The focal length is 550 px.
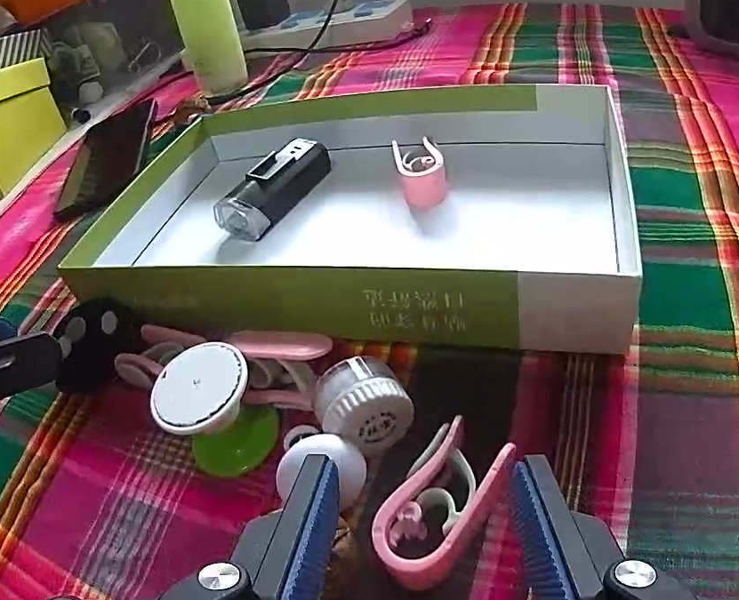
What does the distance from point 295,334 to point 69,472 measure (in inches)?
4.34

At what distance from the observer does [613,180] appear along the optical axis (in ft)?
0.74

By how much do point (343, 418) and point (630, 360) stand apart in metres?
0.10

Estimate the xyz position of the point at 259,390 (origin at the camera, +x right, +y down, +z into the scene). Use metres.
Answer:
(-0.038, 0.031, 0.184)

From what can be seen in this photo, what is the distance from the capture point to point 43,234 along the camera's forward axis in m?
0.35

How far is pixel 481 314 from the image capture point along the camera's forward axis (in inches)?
6.80

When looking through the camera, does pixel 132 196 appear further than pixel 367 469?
Yes

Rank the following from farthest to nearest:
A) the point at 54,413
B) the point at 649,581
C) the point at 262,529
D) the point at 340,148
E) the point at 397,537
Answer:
the point at 340,148
the point at 54,413
the point at 397,537
the point at 262,529
the point at 649,581

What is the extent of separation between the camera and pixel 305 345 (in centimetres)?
17.5

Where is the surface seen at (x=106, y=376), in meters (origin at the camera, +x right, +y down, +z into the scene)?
(-0.111, 0.030, 0.209)

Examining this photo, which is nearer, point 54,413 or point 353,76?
point 54,413

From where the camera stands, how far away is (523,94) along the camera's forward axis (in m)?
0.26

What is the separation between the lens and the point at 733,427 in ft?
0.45

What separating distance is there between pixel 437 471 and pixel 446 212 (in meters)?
0.14

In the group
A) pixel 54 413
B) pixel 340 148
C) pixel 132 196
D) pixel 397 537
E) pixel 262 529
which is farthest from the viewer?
pixel 340 148

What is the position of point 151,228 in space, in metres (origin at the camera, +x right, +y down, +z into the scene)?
(-0.121, -0.041, 0.286)

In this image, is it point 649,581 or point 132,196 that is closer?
point 649,581

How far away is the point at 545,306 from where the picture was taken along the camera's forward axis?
0.16 metres

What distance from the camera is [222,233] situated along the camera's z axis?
27.5cm

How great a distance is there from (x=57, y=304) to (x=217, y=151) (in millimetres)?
139

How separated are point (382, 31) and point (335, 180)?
263 millimetres

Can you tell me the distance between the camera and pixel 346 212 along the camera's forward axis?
0.26 metres

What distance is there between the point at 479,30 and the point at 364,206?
293 mm
